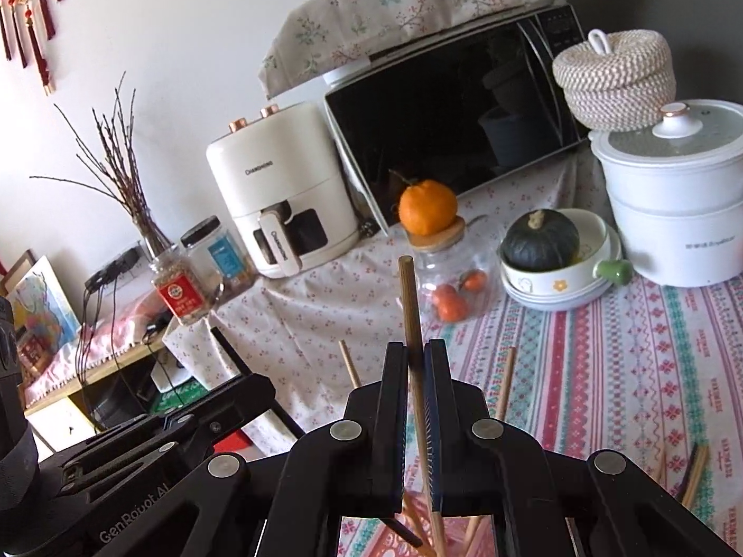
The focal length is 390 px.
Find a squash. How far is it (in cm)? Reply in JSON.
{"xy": [541, 242], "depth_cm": 47.1}
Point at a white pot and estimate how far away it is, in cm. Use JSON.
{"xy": [679, 177], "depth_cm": 33.1}
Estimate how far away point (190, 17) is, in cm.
71.9
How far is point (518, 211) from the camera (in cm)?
71.1
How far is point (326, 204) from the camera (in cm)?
69.3
